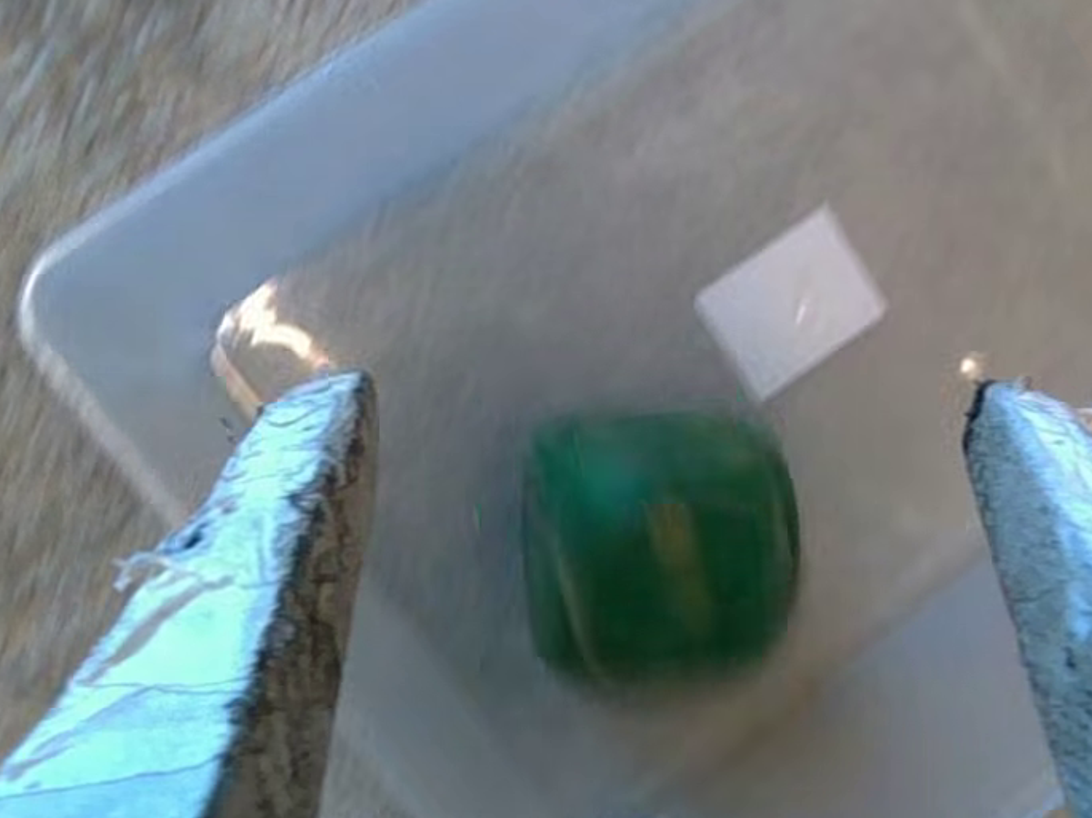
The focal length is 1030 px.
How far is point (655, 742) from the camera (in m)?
0.246
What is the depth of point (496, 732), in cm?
23.9
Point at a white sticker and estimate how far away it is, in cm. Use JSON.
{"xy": [791, 302], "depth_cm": 25.3}
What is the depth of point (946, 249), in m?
0.262
